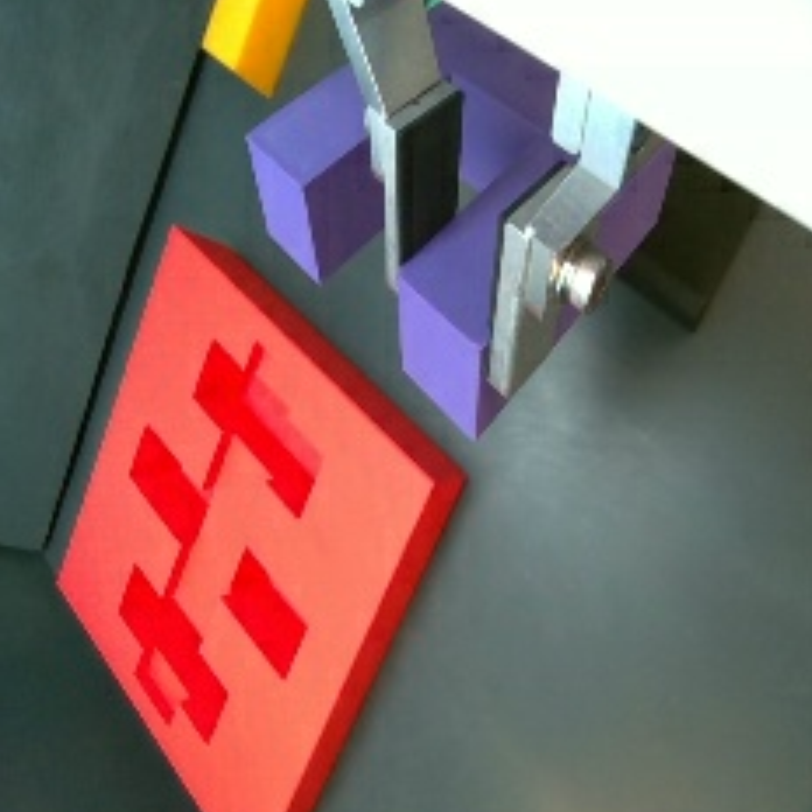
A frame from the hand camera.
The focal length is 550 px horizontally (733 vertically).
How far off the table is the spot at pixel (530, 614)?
0 millimeters
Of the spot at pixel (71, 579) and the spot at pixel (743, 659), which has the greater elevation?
The spot at pixel (71, 579)
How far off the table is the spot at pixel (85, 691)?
25 millimeters
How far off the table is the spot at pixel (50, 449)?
18 millimeters
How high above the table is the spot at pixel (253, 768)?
53 millimeters
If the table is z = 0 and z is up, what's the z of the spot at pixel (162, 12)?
31 millimeters
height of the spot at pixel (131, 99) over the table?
33 millimeters
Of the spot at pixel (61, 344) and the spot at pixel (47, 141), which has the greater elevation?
The spot at pixel (47, 141)
